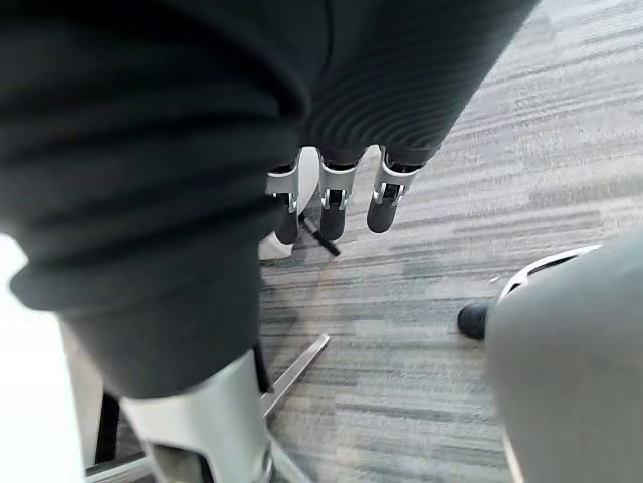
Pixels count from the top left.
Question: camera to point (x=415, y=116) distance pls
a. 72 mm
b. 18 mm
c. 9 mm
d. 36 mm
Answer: a

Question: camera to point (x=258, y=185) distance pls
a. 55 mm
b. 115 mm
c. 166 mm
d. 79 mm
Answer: a

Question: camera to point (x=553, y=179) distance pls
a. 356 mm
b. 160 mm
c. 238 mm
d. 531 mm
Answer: d

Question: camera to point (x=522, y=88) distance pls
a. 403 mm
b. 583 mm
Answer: b

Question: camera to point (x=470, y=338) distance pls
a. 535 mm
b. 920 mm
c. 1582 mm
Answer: a

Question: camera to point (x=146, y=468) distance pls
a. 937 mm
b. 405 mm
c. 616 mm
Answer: b

